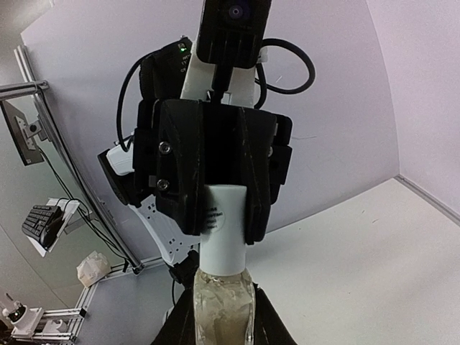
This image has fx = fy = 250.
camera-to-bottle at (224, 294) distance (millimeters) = 74
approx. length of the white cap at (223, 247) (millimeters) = 31
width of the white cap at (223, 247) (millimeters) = 14
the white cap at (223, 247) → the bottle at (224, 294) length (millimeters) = 16
